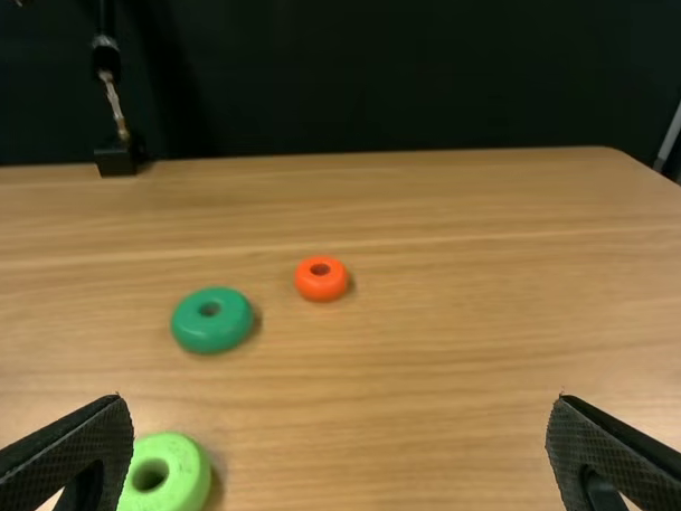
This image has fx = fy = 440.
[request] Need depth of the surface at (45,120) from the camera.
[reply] It's about 0.68 meters away.
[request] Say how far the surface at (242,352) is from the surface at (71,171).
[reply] About 0.42 meters.
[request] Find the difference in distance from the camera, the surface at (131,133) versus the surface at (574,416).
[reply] 0.50 meters farther.
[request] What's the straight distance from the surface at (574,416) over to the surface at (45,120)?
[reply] Straight line: 0.82 meters.
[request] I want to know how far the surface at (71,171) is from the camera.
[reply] I'd say 0.56 meters.
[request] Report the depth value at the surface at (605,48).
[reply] I'd say 0.68 meters.
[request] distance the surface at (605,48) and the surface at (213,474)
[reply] Just about 0.79 meters.
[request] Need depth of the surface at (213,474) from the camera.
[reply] Looks like 0.23 meters.
